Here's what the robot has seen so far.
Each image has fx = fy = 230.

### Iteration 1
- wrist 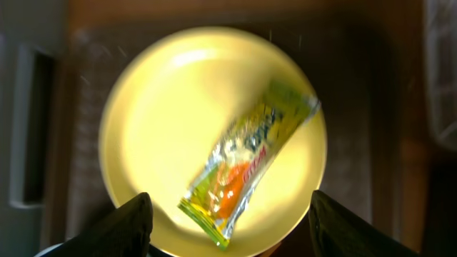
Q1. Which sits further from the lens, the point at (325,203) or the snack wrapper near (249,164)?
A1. The snack wrapper near (249,164)

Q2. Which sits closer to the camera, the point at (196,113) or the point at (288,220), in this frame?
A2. The point at (288,220)

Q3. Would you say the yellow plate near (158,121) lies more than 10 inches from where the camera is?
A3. Nope


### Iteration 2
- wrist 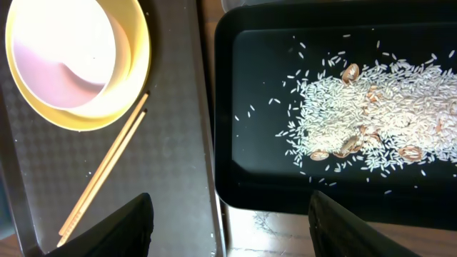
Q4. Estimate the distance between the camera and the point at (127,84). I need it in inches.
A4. 11 inches

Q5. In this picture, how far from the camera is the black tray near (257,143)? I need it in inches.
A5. 10 inches


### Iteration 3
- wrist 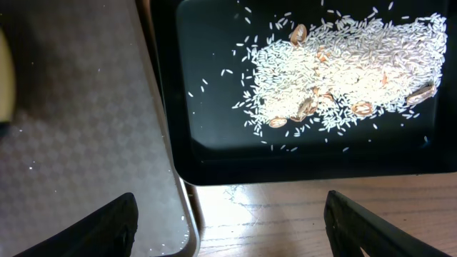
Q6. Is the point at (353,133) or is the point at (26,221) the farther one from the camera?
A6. The point at (26,221)

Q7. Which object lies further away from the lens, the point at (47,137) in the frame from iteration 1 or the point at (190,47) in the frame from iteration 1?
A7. The point at (47,137) in the frame from iteration 1

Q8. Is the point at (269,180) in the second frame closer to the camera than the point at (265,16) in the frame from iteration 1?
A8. Nope

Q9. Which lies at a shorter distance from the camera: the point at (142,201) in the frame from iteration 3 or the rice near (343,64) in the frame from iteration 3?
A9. The rice near (343,64) in the frame from iteration 3

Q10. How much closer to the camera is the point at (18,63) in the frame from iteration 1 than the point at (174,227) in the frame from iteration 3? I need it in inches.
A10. 3 inches

